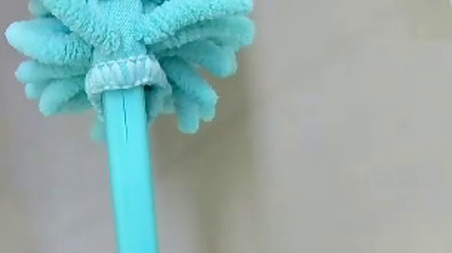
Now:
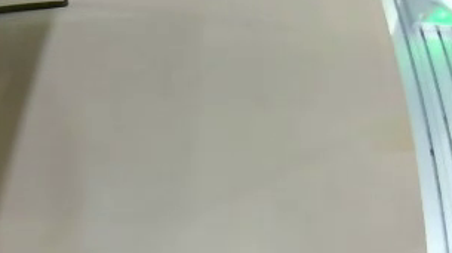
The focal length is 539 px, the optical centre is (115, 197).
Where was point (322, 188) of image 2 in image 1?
[344, 105]
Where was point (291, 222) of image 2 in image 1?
[307, 163]
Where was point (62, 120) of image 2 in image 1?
out of view
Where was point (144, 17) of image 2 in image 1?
out of view
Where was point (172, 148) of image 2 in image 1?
hidden
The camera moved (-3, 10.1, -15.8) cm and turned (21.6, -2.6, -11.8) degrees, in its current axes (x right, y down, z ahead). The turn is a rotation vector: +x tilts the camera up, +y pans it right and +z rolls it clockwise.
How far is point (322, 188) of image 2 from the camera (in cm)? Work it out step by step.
Same point in image 1: (344, 105)
Lens distortion: too large to triangulate
Estimated depth: about 46.7 cm
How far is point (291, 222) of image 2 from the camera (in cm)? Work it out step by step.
Same point in image 1: (307, 163)
Lens distortion: too large to triangulate
Estimated depth: about 45.8 cm
